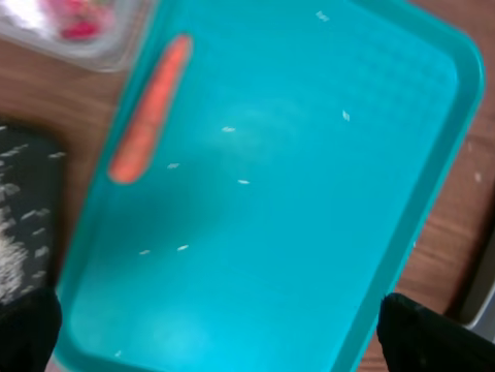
What is the length of the small orange carrot at (131,160) at its widest or tallest, whichever is longer?
A. 7 centimeters B. 26 centimeters C. 13 centimeters
C
Estimate the camera's range to the small orange carrot at (131,160).
A. 55 centimeters B. 26 centimeters
B
Find the true width of the small orange carrot at (131,160).
A. 2 centimeters B. 1 centimeter
A
